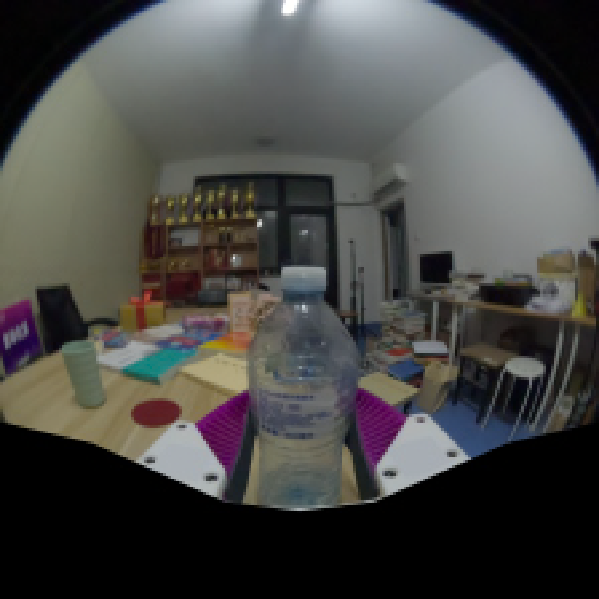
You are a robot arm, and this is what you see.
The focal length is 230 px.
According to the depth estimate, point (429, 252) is 2.53 m from the camera.
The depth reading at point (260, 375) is 0.10 m.
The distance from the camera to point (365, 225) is 3.82 m.
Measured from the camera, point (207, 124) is 2.18 m away.
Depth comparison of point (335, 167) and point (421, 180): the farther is point (335, 167).
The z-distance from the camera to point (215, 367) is 0.48 m.
